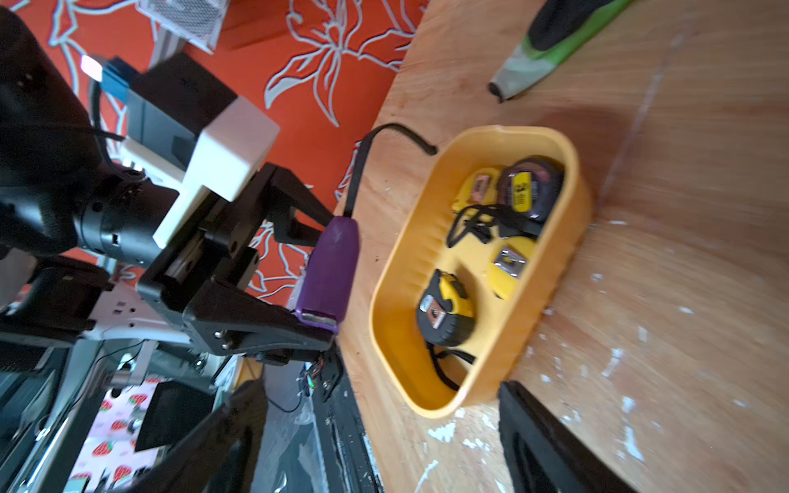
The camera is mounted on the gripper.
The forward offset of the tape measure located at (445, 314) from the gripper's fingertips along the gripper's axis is 0.159 m.
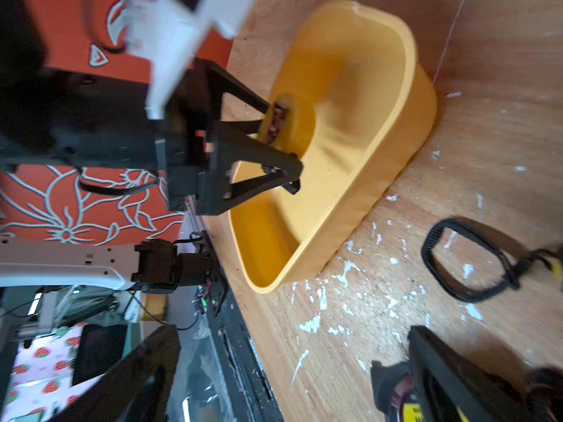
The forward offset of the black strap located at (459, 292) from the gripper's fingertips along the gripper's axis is 0.055 m.
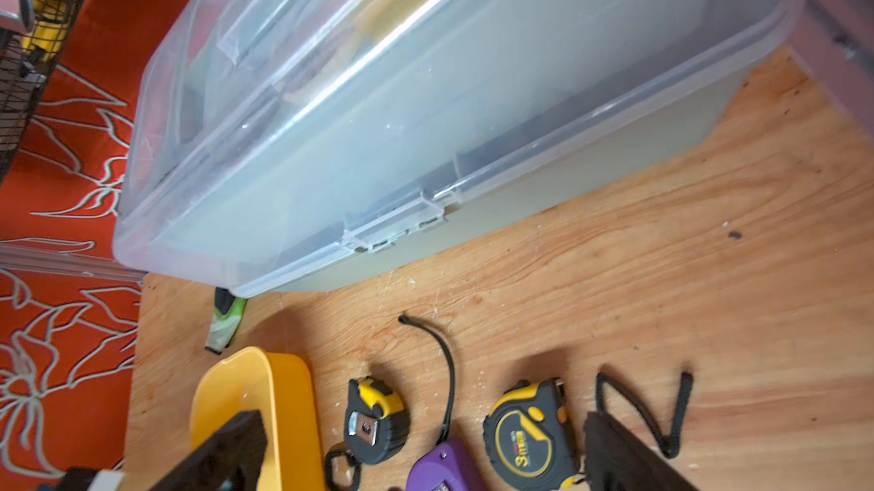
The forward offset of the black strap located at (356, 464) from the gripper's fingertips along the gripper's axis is 0.143 m.
